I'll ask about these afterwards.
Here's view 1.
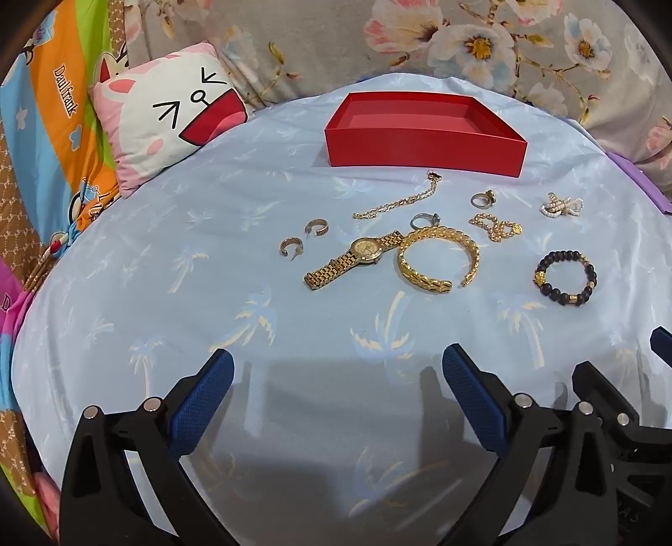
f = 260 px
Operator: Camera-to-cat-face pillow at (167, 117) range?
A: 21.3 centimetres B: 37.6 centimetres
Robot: B
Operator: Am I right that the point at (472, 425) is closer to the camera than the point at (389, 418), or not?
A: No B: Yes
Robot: B
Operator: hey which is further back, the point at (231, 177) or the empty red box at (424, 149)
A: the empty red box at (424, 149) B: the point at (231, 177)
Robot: B
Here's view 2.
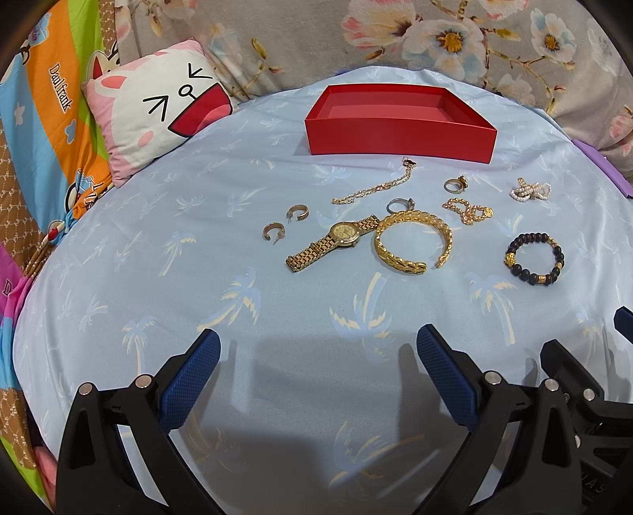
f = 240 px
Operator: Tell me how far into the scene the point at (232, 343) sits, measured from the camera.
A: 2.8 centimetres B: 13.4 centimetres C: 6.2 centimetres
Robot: B
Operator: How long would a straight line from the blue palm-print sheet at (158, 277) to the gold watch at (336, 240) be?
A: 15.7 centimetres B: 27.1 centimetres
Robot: A
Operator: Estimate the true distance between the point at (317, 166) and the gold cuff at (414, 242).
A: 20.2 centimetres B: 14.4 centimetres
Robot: B
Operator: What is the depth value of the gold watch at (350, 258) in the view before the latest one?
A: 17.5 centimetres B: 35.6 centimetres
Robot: A
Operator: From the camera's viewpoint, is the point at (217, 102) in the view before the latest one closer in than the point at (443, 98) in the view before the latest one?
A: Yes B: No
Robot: B
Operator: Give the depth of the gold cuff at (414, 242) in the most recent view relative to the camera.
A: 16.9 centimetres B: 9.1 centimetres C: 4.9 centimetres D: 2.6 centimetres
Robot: A
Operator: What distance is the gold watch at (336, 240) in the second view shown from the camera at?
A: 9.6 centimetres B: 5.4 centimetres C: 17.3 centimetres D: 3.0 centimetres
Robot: C
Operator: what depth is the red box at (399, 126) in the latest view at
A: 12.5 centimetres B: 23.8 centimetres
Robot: B
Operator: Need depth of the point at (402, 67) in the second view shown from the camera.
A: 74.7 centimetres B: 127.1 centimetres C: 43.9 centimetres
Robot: C
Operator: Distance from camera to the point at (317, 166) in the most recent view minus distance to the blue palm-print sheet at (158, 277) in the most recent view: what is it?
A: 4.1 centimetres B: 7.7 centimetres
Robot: B
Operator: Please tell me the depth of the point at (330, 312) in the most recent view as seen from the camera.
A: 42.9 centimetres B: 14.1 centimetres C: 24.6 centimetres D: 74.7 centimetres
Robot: B
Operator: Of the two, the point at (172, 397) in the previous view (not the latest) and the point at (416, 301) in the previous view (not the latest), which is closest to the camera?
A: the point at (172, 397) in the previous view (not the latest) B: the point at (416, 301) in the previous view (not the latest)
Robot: A
